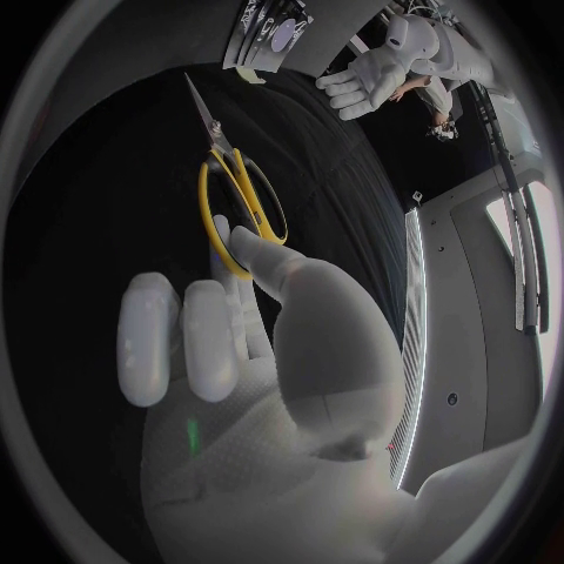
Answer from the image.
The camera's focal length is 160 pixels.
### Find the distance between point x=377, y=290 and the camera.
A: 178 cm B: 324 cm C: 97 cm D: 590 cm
C

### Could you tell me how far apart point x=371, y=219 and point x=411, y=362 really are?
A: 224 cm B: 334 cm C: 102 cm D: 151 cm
C

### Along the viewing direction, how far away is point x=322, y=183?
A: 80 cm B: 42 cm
A

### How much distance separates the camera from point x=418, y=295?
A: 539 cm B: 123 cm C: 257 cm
B

